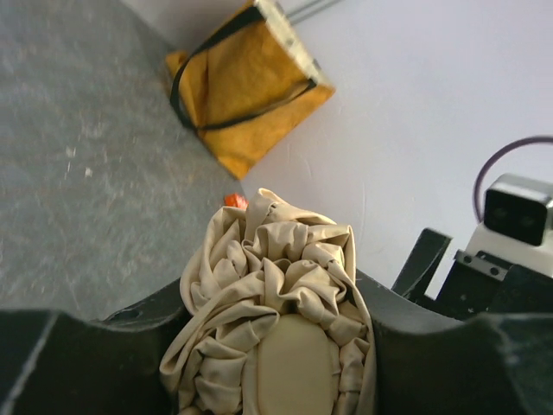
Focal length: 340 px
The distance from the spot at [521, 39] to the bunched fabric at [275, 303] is 93 cm.
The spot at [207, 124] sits 64 cm from the camera.
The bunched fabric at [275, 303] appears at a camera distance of 8 cm.
